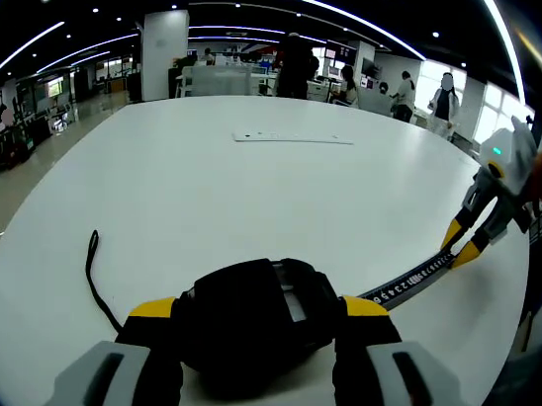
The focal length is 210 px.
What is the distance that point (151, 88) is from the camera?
4165 mm

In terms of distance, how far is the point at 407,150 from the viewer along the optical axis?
22.66 inches

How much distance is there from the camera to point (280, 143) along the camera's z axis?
0.420 m

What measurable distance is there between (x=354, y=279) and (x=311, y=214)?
0.311 ft

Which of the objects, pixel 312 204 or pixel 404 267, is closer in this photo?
pixel 404 267

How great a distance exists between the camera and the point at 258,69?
389.0 cm

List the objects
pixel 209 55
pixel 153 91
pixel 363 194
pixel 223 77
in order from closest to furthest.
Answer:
pixel 363 194
pixel 223 77
pixel 153 91
pixel 209 55

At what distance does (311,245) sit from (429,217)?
237 millimetres

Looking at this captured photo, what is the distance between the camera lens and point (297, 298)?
7.7cm

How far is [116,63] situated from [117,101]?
1243mm

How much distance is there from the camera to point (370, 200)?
29.1 centimetres

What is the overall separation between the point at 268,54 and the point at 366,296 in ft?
20.890

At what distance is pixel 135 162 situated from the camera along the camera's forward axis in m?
0.300

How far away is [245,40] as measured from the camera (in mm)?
4945

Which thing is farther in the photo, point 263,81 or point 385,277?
point 263,81

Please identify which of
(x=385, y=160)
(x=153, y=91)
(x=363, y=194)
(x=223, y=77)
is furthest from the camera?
(x=153, y=91)

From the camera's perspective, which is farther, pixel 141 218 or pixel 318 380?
pixel 141 218

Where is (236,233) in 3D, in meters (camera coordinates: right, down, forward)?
(-0.034, 0.031, 0.208)

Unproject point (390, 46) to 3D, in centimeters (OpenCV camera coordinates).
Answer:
(369.2, -483.1, 427.8)

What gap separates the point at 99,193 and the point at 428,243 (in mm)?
471

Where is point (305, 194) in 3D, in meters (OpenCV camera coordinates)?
(0.046, -0.012, 0.279)

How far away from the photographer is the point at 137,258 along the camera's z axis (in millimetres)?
162

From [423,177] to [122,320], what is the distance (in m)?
0.599
